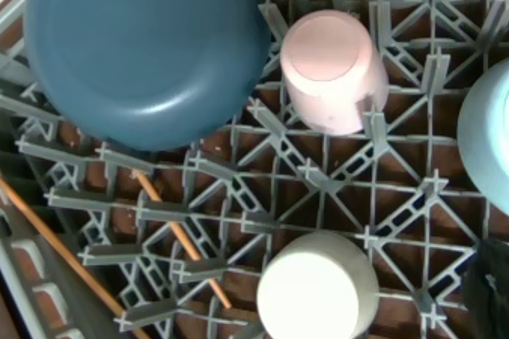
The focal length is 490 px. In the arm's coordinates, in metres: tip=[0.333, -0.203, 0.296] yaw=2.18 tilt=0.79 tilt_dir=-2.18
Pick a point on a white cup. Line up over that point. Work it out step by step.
White cup: pixel (315, 296)
Where the gripper would land: (336, 267)
Offset right in the picture ≈ -0.013 m
Offset up in the picture ≈ -0.015 m
Picture right, in the arm's axes = (cos(yaw), sin(yaw)) = (cos(2.18), sin(2.18)) = (-0.572, 0.820)
Picture up, in the arm's axes = (-sin(yaw), cos(yaw)) = (-0.820, -0.572)
Move = offset right × picture right + offset up × picture up = -0.013 × (-0.572, 0.820) + (-0.015) × (-0.820, -0.572) = (0.020, -0.002) m
Goal = tip + move = (0.333, -0.203) + (0.020, -0.002) = (0.353, -0.205) m
Length of the move = √(0.020² + (-0.002)²) = 0.02010 m
Lined up to begin with (within 0.02 m)? 0.02010 ≥ 0.02, so no
